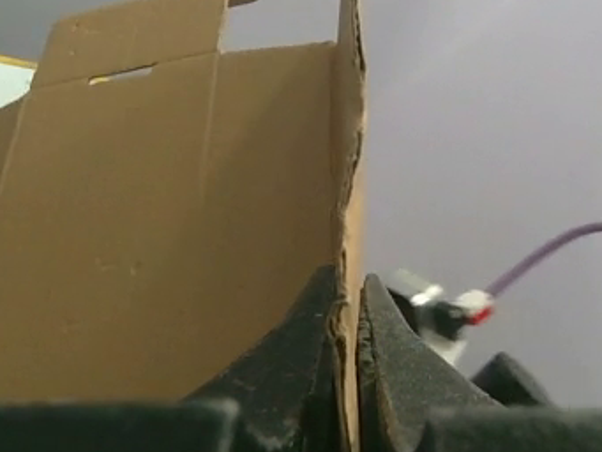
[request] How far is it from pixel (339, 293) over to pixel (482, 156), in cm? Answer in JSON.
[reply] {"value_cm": 67.0}
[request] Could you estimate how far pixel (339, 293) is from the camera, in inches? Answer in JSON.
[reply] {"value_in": 5.0}
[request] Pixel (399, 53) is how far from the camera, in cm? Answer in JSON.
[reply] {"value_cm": 80.5}
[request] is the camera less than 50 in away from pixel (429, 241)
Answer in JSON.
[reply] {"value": true}
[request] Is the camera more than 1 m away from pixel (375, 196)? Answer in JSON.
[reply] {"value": false}
